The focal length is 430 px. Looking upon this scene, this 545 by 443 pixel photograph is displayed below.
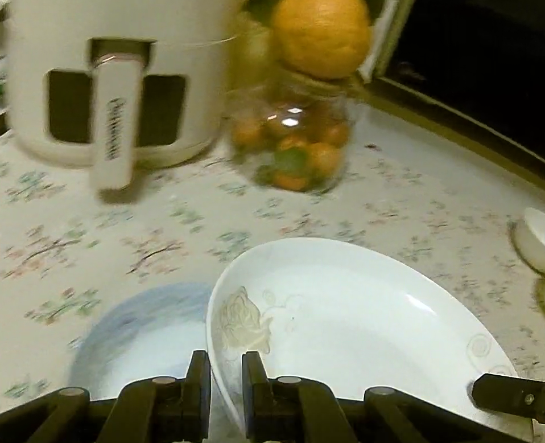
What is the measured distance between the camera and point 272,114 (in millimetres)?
429

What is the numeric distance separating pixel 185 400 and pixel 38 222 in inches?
11.31

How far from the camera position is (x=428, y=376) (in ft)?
0.653

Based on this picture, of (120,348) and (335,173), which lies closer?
(120,348)

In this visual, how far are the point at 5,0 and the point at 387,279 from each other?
2.240 ft

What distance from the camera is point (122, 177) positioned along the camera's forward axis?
33.2cm

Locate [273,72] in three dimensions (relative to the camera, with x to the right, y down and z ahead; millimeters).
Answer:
(3, -151, 410)

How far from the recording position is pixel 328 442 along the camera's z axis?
70mm

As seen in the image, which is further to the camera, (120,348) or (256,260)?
(120,348)

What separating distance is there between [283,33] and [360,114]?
0.257m

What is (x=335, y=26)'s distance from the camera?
0.343 metres

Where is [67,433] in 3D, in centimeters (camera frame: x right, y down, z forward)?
(-4.0, 4.2, 6.9)

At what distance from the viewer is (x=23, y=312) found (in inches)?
10.01

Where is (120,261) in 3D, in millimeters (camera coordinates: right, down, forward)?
(-119, 30, 316)

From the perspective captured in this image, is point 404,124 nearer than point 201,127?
No

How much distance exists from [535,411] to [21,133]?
18.36 inches

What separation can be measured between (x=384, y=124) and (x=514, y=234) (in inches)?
9.96

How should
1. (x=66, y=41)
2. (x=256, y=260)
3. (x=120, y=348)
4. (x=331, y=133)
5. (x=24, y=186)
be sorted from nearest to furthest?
(x=256, y=260), (x=120, y=348), (x=66, y=41), (x=24, y=186), (x=331, y=133)

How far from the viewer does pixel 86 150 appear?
0.366m

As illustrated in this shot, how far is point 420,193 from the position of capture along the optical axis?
1.828 feet

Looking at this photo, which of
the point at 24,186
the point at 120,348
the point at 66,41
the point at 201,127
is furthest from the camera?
the point at 201,127

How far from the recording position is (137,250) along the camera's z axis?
32.9 cm

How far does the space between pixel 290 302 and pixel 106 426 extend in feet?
0.451
